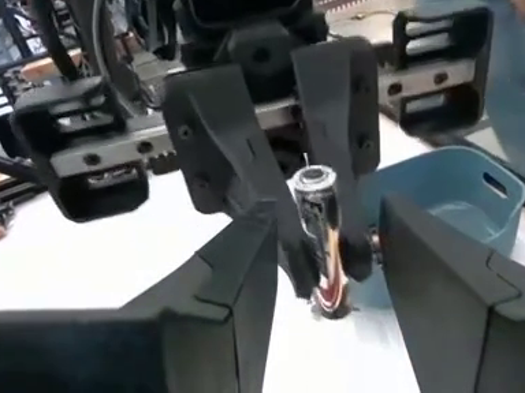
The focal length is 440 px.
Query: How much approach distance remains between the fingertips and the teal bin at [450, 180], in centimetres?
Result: Approximately 28.8 centimetres.
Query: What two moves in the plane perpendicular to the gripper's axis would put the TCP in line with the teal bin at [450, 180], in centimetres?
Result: The gripper should go 14.4 centimetres to the right and 12.3 centimetres down.
